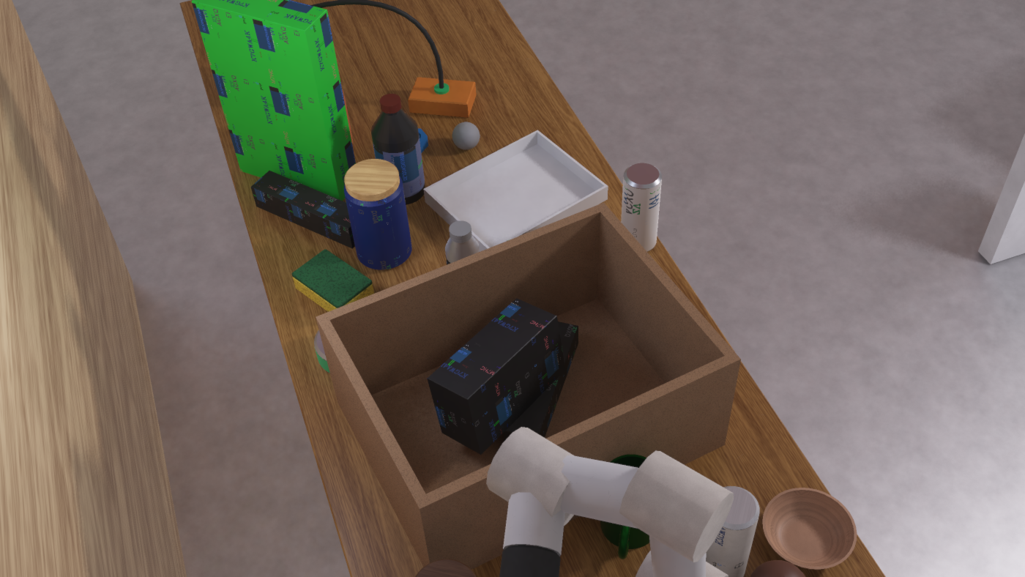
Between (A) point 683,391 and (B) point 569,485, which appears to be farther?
(A) point 683,391

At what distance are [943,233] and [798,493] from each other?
147.2 centimetres

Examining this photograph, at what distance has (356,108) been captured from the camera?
1.841 m

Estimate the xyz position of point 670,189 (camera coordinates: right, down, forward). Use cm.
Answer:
(38.8, -24.4, 267.3)

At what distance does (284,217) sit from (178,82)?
1577 mm

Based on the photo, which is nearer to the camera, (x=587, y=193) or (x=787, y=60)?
(x=587, y=193)

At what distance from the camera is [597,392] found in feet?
4.639

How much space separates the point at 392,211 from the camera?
4.925 ft

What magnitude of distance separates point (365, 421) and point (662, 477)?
0.427 metres

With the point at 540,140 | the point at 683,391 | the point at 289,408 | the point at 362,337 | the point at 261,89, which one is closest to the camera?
the point at 683,391

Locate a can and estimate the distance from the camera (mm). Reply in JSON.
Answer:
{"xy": [641, 203], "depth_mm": 1507}

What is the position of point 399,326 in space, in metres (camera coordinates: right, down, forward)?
(-0.142, 0.047, 1.360)

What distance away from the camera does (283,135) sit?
1.628 metres

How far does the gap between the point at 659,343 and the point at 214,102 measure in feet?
3.056

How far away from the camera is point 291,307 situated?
60.57 inches

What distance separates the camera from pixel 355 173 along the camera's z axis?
4.917 feet

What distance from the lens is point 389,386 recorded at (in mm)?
1430

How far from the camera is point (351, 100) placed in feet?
6.091
